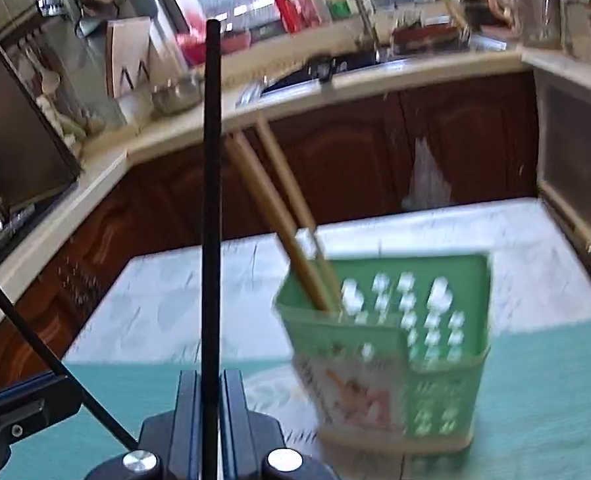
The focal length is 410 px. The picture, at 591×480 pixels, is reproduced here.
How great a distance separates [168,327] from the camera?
1.530ft

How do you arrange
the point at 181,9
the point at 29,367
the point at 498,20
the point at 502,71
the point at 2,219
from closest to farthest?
the point at 29,367 < the point at 2,219 < the point at 502,71 < the point at 498,20 < the point at 181,9

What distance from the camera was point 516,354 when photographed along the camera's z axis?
30.8 centimetres

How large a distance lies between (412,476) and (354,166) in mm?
818

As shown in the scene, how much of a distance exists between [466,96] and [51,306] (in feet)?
3.334

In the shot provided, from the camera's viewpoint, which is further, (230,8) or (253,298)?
(230,8)

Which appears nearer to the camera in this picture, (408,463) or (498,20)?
(408,463)

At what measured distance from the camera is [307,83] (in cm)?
98.2

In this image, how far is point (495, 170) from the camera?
0.968 metres

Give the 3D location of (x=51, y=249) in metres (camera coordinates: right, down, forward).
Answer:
(-0.437, 0.011, 0.628)

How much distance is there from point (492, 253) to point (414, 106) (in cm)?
57.9

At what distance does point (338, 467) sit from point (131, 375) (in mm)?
261

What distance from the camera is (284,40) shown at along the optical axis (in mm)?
1323

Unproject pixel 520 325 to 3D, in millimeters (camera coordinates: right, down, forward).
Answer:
(218, 73, 333)

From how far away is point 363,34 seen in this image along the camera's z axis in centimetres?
121.8

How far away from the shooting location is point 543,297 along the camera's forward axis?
0.351 metres

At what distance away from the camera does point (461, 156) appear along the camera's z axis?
0.957 metres

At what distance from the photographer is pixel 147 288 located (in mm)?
553

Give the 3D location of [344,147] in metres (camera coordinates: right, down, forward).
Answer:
(0.124, -0.224, 0.962)

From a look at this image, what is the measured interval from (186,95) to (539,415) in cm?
121.3

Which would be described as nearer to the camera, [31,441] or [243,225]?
[31,441]

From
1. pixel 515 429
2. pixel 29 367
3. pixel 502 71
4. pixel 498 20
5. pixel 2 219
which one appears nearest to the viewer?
pixel 515 429

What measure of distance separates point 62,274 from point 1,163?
0.499 metres
